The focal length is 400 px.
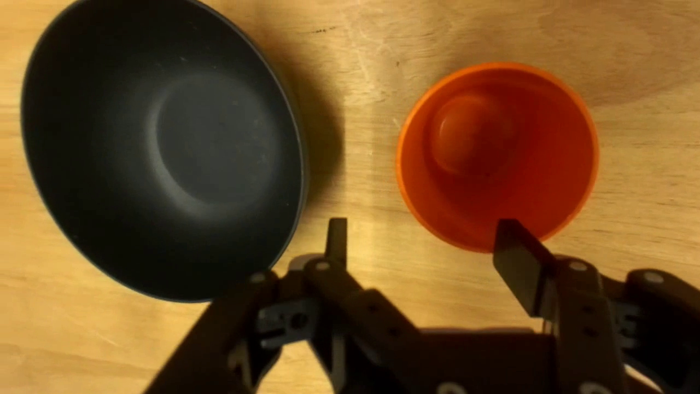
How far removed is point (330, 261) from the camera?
12.5 centimetres

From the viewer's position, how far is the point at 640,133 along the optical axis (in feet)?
0.73

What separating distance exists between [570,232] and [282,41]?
0.699ft

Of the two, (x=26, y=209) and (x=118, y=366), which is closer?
(x=26, y=209)

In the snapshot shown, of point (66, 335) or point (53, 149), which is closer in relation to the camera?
point (53, 149)

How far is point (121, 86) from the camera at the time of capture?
0.839 feet

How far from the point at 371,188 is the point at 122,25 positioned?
171 mm

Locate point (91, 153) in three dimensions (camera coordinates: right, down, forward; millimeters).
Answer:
(-168, -29, 260)

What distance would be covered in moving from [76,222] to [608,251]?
1.073 feet

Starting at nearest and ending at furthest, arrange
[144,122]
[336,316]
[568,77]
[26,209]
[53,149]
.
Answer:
[336,316] → [568,77] → [53,149] → [144,122] → [26,209]

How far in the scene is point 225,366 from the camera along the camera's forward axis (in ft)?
0.27

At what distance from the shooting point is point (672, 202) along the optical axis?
0.23m

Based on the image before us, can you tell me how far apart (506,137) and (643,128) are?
7.4cm

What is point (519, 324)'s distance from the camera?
0.27 m

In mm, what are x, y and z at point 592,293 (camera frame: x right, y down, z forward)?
(61, 24, 102)

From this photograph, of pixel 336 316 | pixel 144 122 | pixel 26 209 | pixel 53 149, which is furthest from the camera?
pixel 26 209

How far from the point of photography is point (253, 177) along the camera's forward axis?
0.28 metres

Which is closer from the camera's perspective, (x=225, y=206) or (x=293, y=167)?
(x=293, y=167)

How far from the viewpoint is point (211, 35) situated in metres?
0.23

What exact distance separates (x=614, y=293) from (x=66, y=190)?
0.942 feet

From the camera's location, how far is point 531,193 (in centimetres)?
19.5

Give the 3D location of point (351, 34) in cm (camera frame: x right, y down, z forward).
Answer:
(0.0, -9.8, 24.0)

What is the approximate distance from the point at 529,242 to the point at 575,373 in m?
0.07
